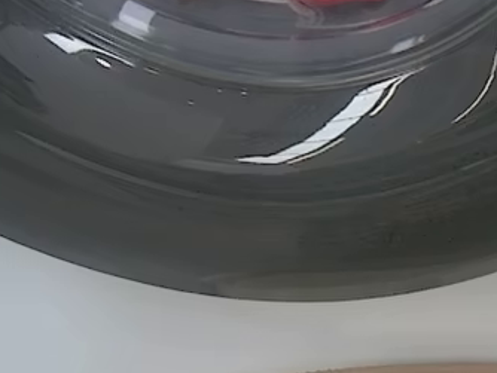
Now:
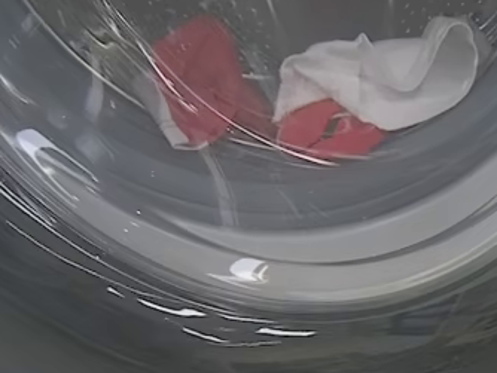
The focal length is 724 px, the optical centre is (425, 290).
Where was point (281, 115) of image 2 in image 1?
out of view
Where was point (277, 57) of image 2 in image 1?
out of view
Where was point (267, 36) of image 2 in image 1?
out of view
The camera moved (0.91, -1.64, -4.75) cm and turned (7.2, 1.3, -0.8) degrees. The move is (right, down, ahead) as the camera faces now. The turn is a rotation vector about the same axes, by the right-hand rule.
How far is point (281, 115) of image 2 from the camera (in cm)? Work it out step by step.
Match in image 1: out of view, so can't triangulate
Depth: about 42.1 cm
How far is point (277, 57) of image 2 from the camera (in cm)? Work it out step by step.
Match in image 1: out of view, so can't triangulate
Depth: about 42.2 cm
